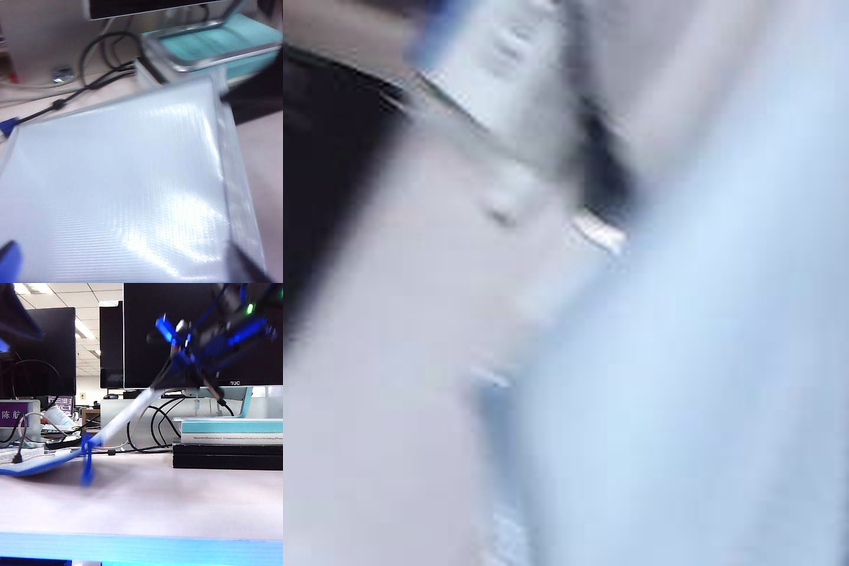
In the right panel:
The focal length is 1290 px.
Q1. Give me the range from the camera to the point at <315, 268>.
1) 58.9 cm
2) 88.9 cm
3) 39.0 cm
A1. 1

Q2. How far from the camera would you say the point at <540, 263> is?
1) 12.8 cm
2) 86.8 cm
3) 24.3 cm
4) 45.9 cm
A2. 4

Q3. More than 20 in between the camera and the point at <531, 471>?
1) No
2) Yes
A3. 1

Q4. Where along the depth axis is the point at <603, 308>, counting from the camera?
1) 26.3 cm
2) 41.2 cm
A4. 2

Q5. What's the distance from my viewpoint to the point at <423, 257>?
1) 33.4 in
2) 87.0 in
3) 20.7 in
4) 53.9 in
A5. 3

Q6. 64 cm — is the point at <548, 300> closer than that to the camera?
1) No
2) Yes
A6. 2

